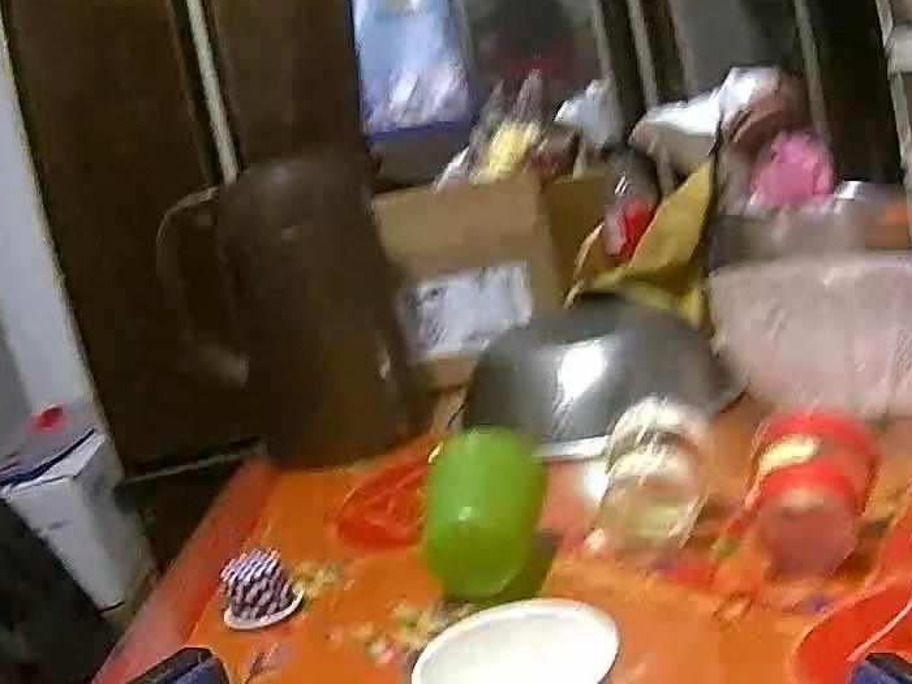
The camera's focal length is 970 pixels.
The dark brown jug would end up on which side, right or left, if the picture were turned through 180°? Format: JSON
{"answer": "right"}
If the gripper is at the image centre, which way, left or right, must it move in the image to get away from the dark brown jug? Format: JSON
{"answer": "right"}
